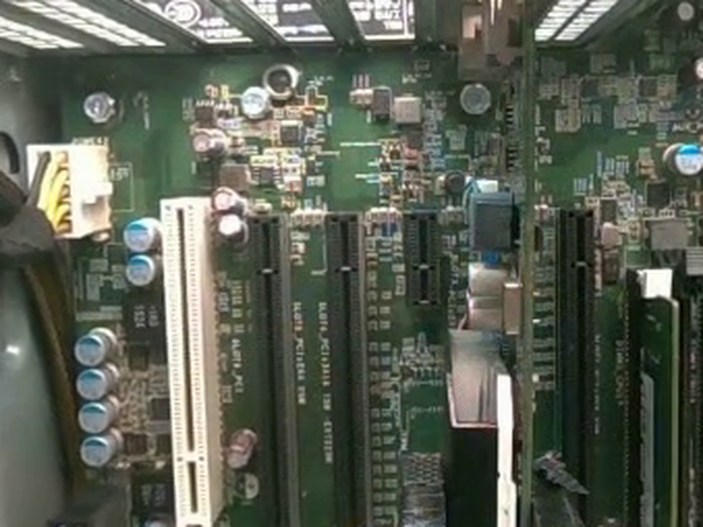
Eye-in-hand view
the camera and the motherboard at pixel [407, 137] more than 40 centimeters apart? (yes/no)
no
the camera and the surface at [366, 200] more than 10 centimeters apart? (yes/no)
yes
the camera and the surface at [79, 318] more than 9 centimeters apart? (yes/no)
yes
